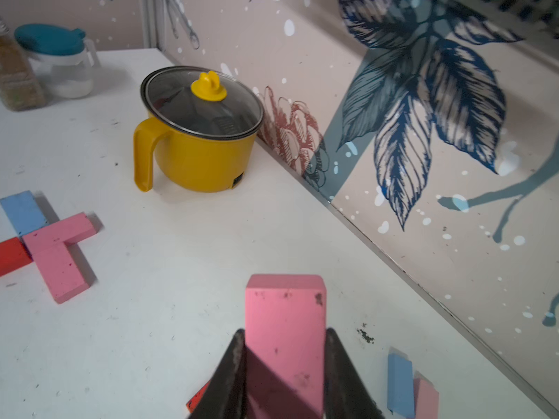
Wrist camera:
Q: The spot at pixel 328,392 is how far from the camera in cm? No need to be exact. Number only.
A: 8
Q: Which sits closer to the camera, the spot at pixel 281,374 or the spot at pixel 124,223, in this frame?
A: spot at pixel 281,374
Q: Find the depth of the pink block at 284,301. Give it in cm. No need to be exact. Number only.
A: 8
